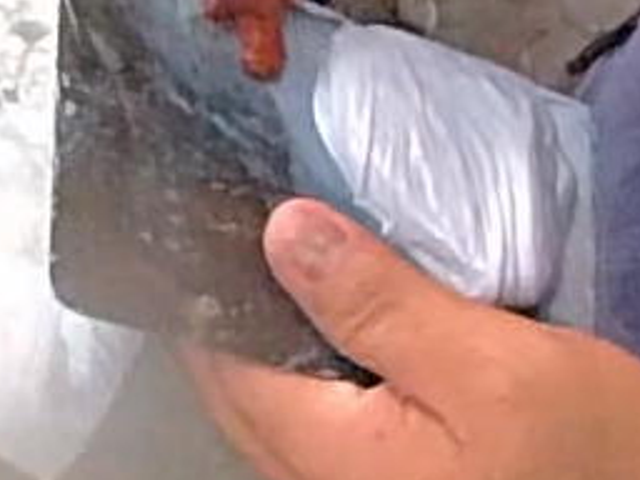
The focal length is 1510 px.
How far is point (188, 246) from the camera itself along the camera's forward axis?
31.3 centimetres

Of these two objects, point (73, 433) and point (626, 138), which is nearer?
point (73, 433)

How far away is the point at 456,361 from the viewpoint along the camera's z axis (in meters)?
0.299

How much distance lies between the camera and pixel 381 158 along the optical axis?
1.115ft

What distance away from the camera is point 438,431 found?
0.980ft

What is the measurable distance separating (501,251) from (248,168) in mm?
60

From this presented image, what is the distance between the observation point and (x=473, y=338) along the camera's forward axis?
30.2cm

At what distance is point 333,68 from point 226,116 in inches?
1.22

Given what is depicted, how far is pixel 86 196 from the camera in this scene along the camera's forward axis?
1.008ft

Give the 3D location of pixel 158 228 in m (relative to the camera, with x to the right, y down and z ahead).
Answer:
(-0.033, -0.002, 0.312)

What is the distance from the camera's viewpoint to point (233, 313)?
311 millimetres

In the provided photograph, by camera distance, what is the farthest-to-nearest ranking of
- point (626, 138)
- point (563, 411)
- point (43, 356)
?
1. point (626, 138)
2. point (43, 356)
3. point (563, 411)

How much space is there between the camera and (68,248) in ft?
0.982

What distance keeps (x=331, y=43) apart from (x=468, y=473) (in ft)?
0.373

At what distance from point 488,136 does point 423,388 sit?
0.074m

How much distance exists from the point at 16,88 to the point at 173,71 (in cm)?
5.0

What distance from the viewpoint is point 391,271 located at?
31.2 cm

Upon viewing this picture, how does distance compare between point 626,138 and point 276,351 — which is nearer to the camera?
point 276,351

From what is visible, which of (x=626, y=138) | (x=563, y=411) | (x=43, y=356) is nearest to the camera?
(x=563, y=411)

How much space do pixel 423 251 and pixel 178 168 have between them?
2.30 inches

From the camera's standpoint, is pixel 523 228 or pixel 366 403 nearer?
pixel 366 403

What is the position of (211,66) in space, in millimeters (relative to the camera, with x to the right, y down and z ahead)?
(-24, -39, 339)

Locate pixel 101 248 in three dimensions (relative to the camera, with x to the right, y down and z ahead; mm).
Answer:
(-44, 2, 303)
